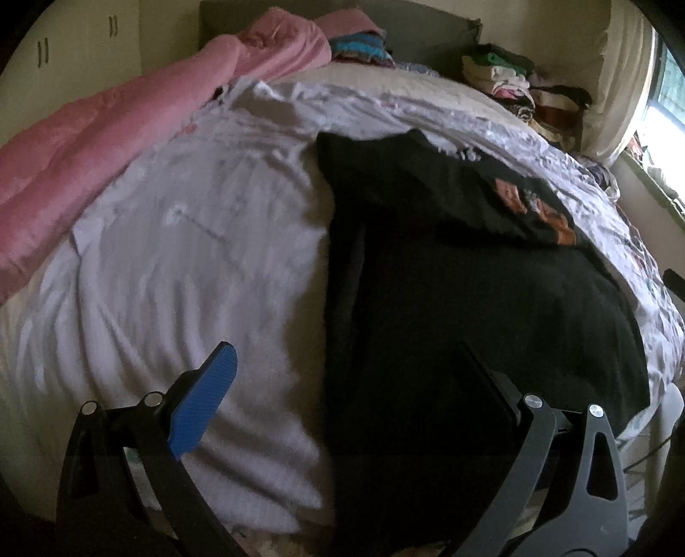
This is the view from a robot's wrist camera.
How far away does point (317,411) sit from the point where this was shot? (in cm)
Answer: 13.2
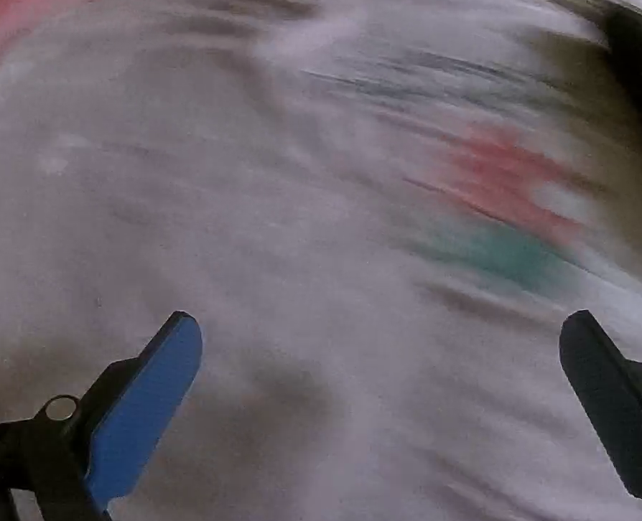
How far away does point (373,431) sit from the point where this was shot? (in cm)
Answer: 13.4
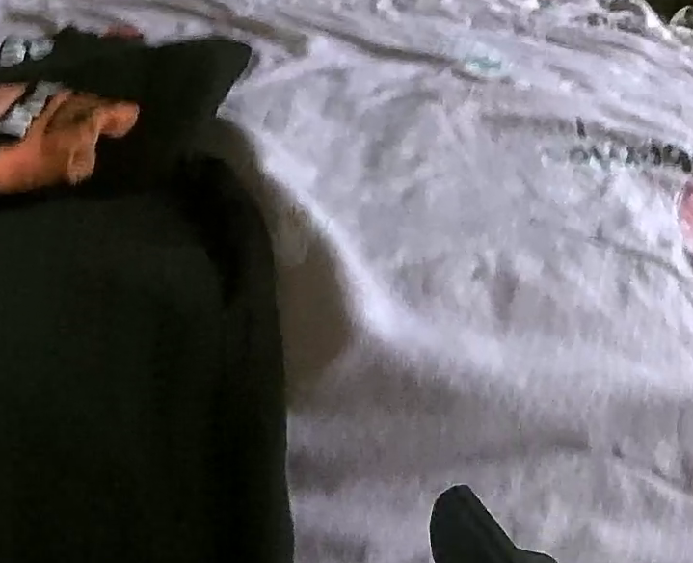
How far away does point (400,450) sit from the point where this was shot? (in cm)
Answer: 17.7
